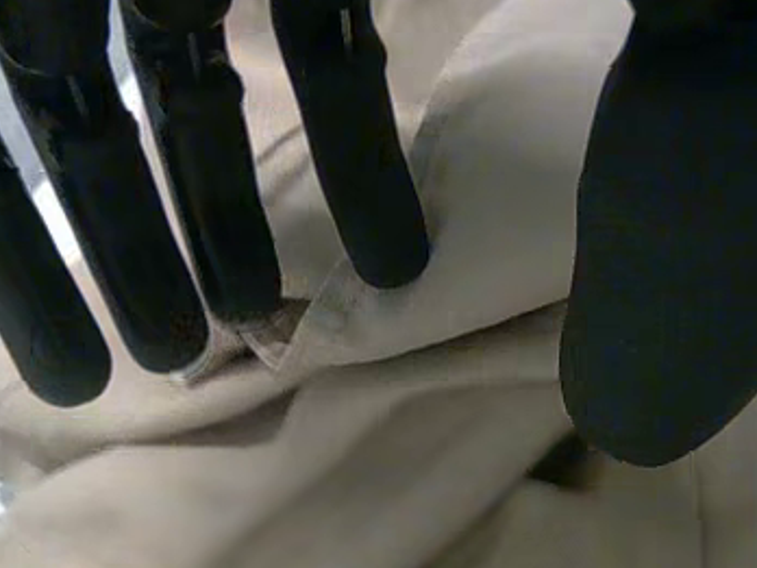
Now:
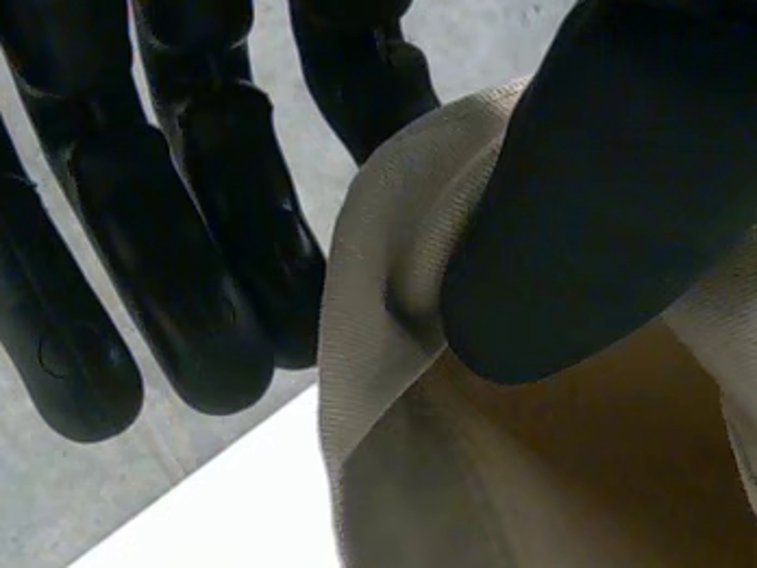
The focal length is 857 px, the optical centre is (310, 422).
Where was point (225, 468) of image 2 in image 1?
out of view
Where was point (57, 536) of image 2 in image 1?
out of view
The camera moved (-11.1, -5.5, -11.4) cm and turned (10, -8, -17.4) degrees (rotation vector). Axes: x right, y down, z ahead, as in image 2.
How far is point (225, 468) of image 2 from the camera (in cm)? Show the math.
Same point in image 1: out of view, so can't triangulate
Estimated depth: about 79.5 cm
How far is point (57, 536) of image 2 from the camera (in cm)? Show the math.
Same point in image 1: out of view, so can't triangulate
Estimated depth: about 77.0 cm
